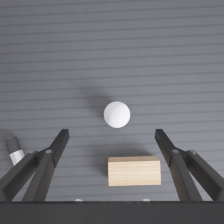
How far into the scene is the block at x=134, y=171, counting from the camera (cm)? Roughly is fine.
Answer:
22cm.
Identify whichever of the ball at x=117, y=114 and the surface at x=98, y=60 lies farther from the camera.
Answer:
The surface at x=98, y=60.
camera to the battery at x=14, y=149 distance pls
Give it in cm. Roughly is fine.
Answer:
23cm.
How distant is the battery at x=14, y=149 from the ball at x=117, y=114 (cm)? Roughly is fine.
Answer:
17cm.
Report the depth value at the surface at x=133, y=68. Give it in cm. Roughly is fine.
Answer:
25cm.
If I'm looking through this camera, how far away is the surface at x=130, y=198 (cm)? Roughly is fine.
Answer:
25cm.
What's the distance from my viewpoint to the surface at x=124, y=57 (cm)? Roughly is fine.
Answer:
25cm.
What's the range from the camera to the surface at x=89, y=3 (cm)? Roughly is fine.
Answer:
26cm.
